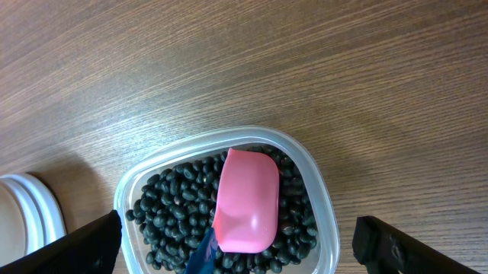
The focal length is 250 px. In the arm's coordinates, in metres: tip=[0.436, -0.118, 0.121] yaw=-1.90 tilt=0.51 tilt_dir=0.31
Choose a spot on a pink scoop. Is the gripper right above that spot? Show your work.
Pink scoop: at (245, 225)
Going straight down, the gripper lands at: (278, 183)
Gap right in the picture ≈ -0.017 m
Gap up in the picture ≈ -0.024 m
Picture right, in the arm's axes = (cos(yaw), sin(yaw)) = (cos(-1.90), sin(-1.90)) = (-0.323, -0.946)
Picture up, in the arm's axes = (-sin(yaw), cos(yaw)) = (0.946, -0.323)
Move = gap right × picture right + gap up × picture up = -0.017 × (-0.323, -0.946) + (-0.024) × (0.946, -0.323) = (-0.017, 0.024) m
Target = tip + move = (0.436, -0.118) + (-0.017, 0.024) = (0.419, -0.094) m
Distance to move = √((-0.017)² + 0.024²) = 0.029 m
Lined up (within 0.02 m)? 0.029 ≥ 0.02, so no
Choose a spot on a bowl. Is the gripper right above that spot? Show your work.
Bowl: at (197, 147)
Going straight down, the gripper lands at: (278, 183)
Gap right in the picture ≈ -0.053 m
Gap up in the picture ≈ 0.024 m
Picture right, in the arm's axes = (cos(yaw), sin(yaw)) = (cos(-1.90), sin(-1.90)) = (-0.323, -0.946)
Picture up, in the arm's axes = (-sin(yaw), cos(yaw)) = (0.946, -0.323)
Move = gap right × picture right + gap up × picture up = -0.053 × (-0.323, -0.946) + 0.024 × (0.946, -0.323) = (0.040, 0.042) m
Target = tip + move = (0.436, -0.118) + (0.040, 0.042) = (0.476, -0.076) m
Distance to move = √(0.040² + 0.042²) = 0.058 m
Lined up (within 0.02 m)? 0.058 ≥ 0.02, so no
